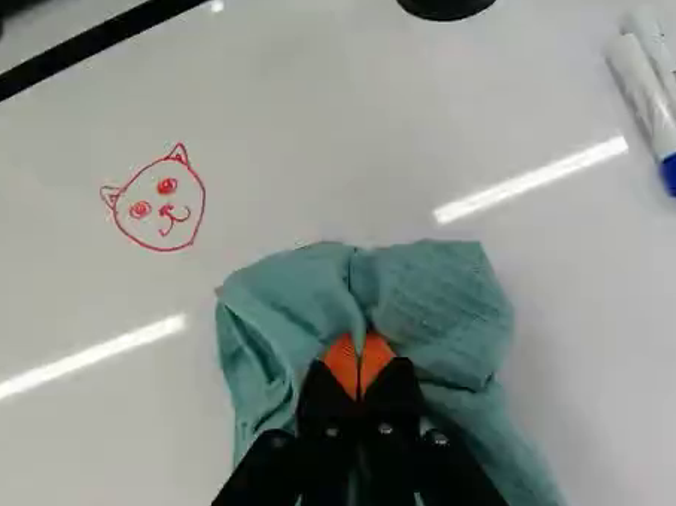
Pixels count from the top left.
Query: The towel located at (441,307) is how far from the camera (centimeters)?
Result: 16.9 cm
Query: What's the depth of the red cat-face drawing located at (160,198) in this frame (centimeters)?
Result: 28.7 cm
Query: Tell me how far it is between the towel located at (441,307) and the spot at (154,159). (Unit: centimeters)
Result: 25.8 cm
